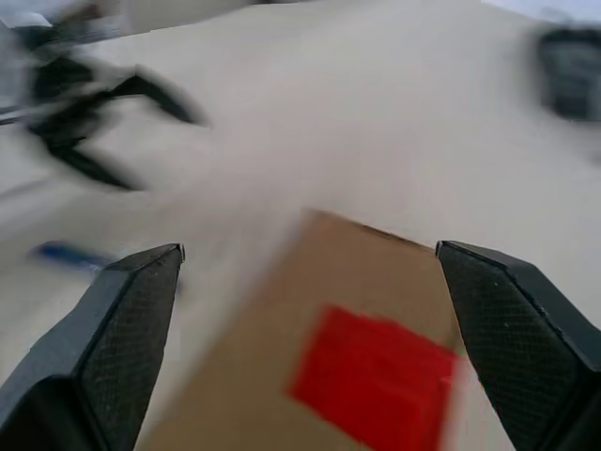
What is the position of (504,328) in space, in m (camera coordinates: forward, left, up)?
(0.071, -0.041, -0.020)

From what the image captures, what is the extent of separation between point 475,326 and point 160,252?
0.076 metres

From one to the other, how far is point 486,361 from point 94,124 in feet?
0.945

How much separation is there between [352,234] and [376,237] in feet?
0.043

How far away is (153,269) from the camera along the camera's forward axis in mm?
81

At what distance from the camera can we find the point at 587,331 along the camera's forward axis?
0.197ft

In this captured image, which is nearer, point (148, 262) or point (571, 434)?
point (571, 434)

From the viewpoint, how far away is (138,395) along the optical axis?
0.230ft

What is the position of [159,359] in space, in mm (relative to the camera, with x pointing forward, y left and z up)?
(83, 30, -30)

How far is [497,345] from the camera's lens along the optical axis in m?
0.073

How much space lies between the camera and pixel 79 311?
6.3 centimetres

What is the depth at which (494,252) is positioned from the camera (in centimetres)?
8.6

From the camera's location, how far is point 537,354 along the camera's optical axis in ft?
0.206

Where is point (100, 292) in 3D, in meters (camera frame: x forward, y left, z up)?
(0.068, 0.036, -0.012)

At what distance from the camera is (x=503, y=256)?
8.1cm

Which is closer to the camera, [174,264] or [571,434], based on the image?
[571,434]

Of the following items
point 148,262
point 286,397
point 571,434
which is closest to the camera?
point 571,434

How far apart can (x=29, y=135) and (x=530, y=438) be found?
0.996 ft

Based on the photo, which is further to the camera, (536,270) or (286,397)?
(286,397)

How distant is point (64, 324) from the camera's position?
0.061 metres

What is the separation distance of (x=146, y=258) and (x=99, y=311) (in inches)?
0.87

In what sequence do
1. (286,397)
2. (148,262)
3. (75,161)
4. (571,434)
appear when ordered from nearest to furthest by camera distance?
(571,434), (148,262), (286,397), (75,161)
